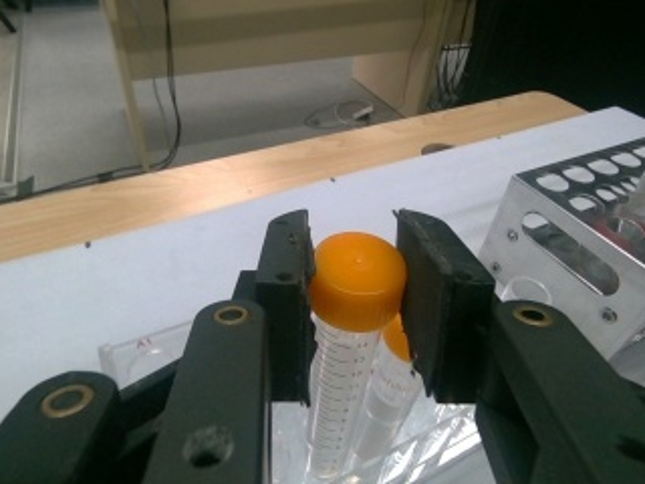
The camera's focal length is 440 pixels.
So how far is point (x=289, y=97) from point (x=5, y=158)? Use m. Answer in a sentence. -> A string stretched from point (x=289, y=97) to point (x=5, y=158) would measure 1.230 meters.
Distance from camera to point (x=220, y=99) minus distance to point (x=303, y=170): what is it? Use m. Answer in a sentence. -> Relative to the camera, point (x=220, y=99) is deeper than point (x=303, y=170) by 1.637 meters.
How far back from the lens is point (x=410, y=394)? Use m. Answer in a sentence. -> The depth of point (x=410, y=394) is 0.128 meters.
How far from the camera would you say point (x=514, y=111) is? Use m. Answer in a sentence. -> The camera depth at point (x=514, y=111) is 0.561 meters.
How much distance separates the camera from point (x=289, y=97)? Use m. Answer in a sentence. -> Point (x=289, y=97) has a depth from the camera of 2.143 meters.
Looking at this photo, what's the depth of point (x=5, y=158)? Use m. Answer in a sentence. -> In camera coordinates, point (x=5, y=158) has a depth of 1.593 meters.
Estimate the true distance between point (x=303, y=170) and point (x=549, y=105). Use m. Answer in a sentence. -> Point (x=303, y=170) and point (x=549, y=105) sit about 0.368 meters from each other.
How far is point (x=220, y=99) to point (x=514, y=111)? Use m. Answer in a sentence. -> The straight-line distance between point (x=220, y=99) and point (x=514, y=111) is 1.749 meters.
